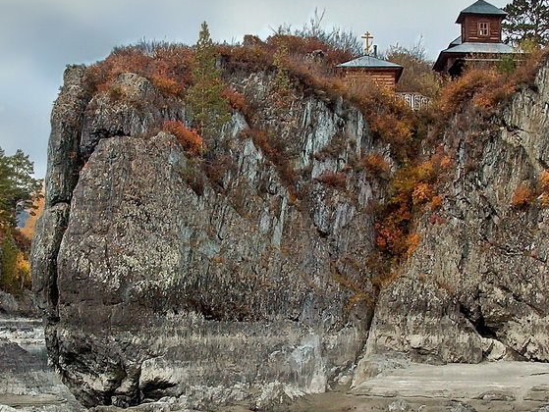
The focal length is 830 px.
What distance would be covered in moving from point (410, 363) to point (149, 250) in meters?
14.4

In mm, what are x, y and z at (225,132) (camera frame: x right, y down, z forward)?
(-2597, -3840, 43552)

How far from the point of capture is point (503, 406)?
124ft

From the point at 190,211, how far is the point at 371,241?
1132 cm

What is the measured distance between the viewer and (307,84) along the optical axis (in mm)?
46712

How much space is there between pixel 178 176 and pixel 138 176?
1.95 meters

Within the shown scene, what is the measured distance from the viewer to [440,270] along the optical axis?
4459 cm

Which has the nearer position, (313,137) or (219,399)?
(219,399)

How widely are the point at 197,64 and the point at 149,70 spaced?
8.34ft

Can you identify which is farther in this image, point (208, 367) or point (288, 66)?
point (288, 66)

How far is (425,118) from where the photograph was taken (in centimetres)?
4933

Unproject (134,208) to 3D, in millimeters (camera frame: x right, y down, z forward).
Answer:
(-6723, 118, 39265)

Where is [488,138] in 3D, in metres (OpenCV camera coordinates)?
(11.79, -3.69, 46.28)

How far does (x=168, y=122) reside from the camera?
41.7 meters

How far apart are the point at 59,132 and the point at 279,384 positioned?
17151 millimetres

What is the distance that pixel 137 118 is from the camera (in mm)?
40807

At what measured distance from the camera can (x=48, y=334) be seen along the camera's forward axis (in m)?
40.5

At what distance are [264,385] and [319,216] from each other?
10.1 m

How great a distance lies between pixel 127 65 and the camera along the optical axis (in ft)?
143

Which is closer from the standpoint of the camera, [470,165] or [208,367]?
[208,367]

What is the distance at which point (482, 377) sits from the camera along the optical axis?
40.3 metres
